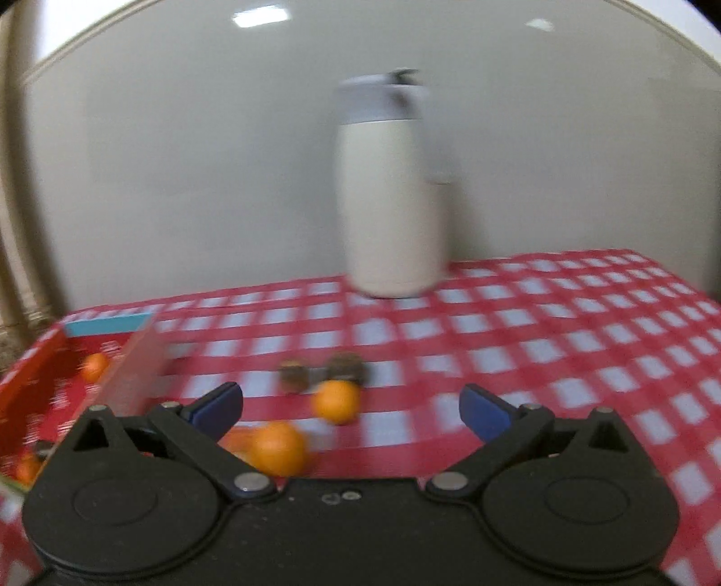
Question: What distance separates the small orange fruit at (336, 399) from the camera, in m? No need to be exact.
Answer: 0.23 m

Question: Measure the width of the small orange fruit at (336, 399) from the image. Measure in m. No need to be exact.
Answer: 0.04 m

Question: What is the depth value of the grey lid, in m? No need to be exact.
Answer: 0.31 m

